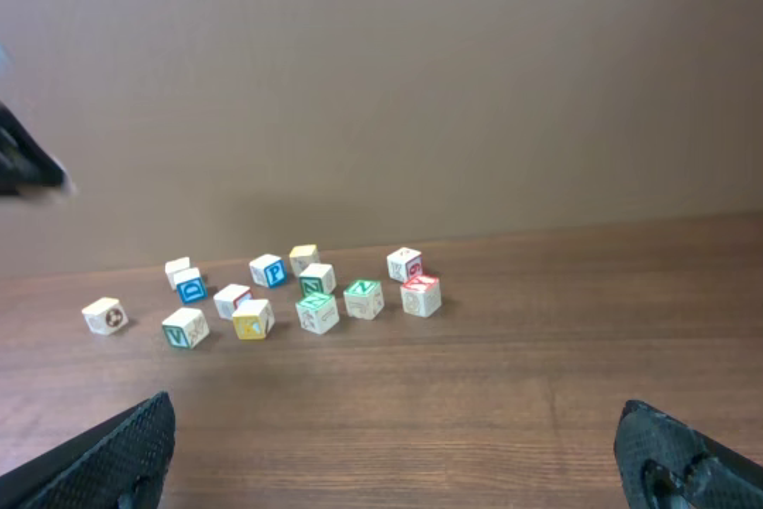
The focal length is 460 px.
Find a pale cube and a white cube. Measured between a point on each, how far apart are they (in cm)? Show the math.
Pale cube: at (317, 308), depth ≈ 45.8 cm
White cube: at (103, 313), depth ≈ 51.7 cm
Difference across the image ≈ 25.4 cm
Depth difference = 51.7 − 45.8 = 5.9 cm
Straight-line distance = √(difference across the image² + depth difference²) = √(25.4² + 5.9²) = 26.1 cm
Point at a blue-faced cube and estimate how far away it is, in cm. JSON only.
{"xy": [266, 267], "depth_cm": 56.5}
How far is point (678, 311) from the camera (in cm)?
41.5
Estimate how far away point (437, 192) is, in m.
0.61
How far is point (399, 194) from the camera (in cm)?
61.9
